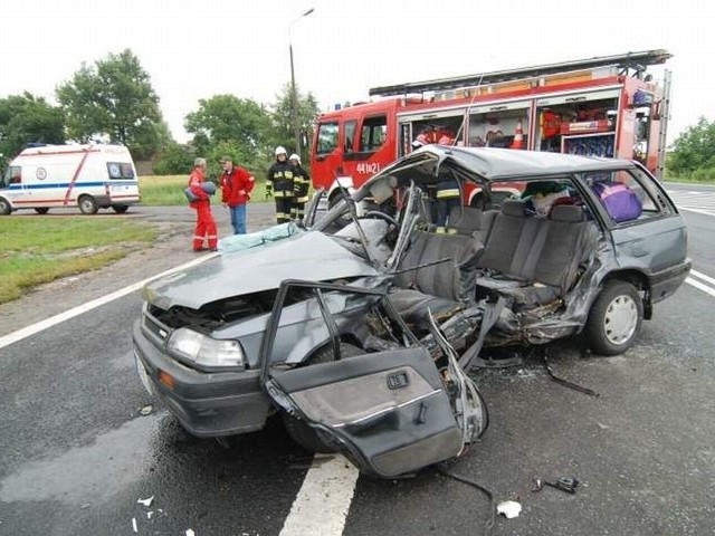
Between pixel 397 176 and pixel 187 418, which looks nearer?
pixel 187 418

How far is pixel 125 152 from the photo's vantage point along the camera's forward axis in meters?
19.0

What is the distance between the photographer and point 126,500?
2424 mm

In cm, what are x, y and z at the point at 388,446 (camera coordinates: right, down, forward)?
(13, 78, 226)

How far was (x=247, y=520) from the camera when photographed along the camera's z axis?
7.39ft

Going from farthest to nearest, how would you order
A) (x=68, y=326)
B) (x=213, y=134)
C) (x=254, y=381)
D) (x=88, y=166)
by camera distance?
(x=213, y=134) > (x=88, y=166) > (x=68, y=326) > (x=254, y=381)

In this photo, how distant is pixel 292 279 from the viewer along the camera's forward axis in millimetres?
2547

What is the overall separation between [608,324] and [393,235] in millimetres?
1738

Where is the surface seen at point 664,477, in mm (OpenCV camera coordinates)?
(1462, 998, 2469)

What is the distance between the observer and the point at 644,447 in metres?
2.73

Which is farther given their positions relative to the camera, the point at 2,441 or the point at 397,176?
the point at 397,176

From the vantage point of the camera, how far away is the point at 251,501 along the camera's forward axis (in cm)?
238

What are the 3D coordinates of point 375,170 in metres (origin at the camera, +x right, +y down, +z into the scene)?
(0.40, -2.13, 11.27)

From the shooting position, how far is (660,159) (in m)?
9.50

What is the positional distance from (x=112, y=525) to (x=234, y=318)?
104 cm

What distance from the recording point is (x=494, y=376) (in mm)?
3607

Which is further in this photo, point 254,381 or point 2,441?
point 2,441

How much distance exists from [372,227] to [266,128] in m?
55.8

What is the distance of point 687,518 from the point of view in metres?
2.18

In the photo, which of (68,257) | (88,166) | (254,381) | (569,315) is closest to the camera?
(254,381)

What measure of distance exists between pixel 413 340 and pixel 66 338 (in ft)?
11.9

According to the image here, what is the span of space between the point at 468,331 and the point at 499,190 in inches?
89.7

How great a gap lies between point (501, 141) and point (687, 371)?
7009 millimetres
